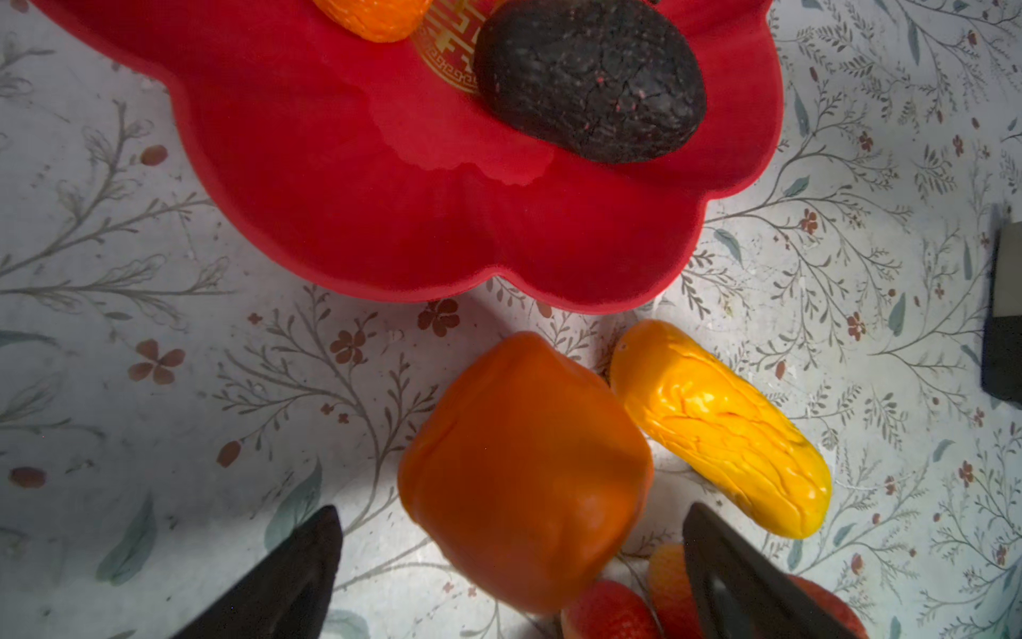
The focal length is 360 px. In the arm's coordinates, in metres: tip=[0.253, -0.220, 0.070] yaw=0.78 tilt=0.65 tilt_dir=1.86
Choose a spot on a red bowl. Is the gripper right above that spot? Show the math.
Red bowl: at (360, 167)
Going straight down, the gripper lands at: (508, 526)
Gap right in the image ≈ -0.041 m
Gap up in the image ≈ 0.105 m
Image right, in the arm's axes = (cos(yaw), sin(yaw)) = (cos(0.78), sin(0.78)) = (0.711, 0.703)
Image up, in the arm's axes = (-sin(yaw), cos(yaw)) = (-0.703, 0.711)
Move = gap right × image right + gap up × image up = -0.041 × (0.711, 0.703) + 0.105 × (-0.703, 0.711) = (-0.103, 0.046) m
Target = tip + move = (0.253, -0.220) + (-0.103, 0.046) = (0.150, -0.174) m
Length of the move = √((-0.103)² + 0.046²) = 0.113 m
Lined up (within 0.02 m)? 0.113 ≥ 0.02, so no
